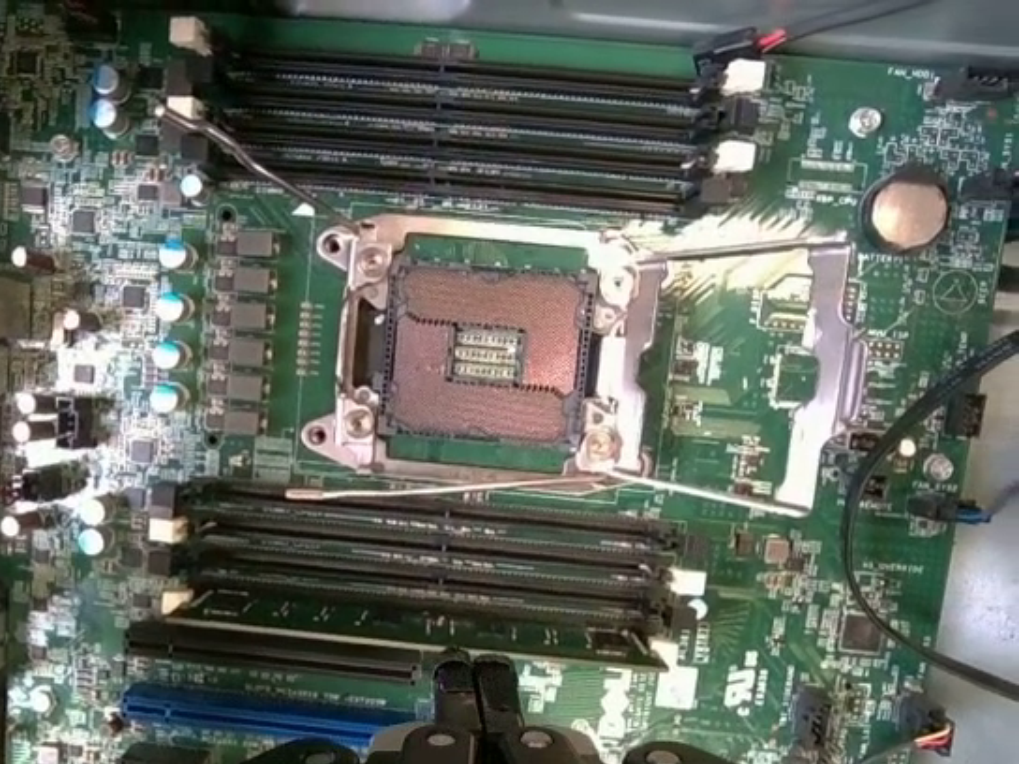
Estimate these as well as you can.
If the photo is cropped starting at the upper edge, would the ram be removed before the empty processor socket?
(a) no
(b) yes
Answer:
a
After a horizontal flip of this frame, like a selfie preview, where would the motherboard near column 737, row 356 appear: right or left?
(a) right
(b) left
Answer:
b
